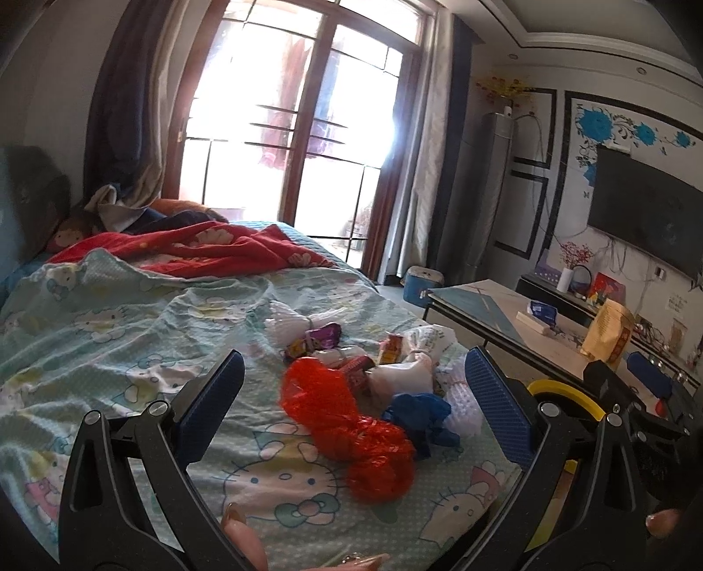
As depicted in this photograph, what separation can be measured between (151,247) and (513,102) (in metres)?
3.171

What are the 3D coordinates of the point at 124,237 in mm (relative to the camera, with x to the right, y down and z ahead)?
(-584, -110, 509)

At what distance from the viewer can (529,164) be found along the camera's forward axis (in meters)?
2.043

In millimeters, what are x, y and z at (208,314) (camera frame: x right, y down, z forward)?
(-230, 56, 390)

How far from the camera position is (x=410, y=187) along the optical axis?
81.41 inches

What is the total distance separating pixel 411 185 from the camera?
2.056 meters

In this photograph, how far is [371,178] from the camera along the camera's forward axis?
6.939 ft

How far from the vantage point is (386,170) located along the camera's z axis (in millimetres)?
2096

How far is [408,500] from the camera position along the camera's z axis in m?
0.174

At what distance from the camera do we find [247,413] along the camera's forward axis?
9.46 inches

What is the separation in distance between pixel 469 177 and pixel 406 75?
1103 millimetres

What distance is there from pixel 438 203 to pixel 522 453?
2281 millimetres

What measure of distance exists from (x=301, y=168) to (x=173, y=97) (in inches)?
39.23

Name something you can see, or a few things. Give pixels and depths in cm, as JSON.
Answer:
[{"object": "crumpled red bag", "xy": [352, 435], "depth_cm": 19.5}, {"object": "bunched-up blue bag", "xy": [422, 417], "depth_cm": 21.6}, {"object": "bed sheet", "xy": [132, 334], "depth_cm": 28.5}]

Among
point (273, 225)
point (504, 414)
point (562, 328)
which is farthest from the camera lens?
point (562, 328)

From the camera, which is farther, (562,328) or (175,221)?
(562,328)

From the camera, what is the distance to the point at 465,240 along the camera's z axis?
2.364 metres

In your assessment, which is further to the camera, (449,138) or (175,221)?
(449,138)
